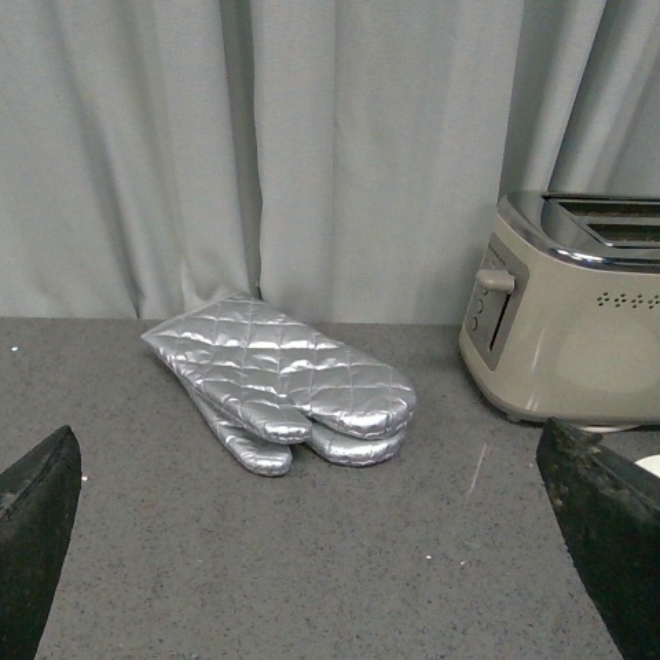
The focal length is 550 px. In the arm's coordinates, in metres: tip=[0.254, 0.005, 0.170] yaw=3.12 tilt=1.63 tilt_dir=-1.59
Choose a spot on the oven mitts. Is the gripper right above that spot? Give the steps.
Oven mitts: at (286, 387)
Where the gripper would land: below the picture
Offset right in the picture ≈ 0.031 m
Offset up in the picture ≈ 0.368 m
Picture right, in the arm's axes = (cos(yaw), sin(yaw)) = (cos(3.12), sin(3.12)) = (-1.000, 0.022)
Picture up, in the arm's axes = (-sin(yaw), cos(yaw)) = (-0.022, -1.000)
Move = offset right · picture right + offset up · picture up = 0.031 · (-1.000, 0.022) + 0.368 · (-0.022, -1.000) = (-0.039, -0.367) m
Target = tip + move = (0.254, 0.005) + (-0.039, -0.367) = (0.215, -0.362) m
Distance to move = √((-0.039)² + (-0.367)²) = 0.369 m
Lined up (within 0.02 m)? 0.369 ≥ 0.02, so no
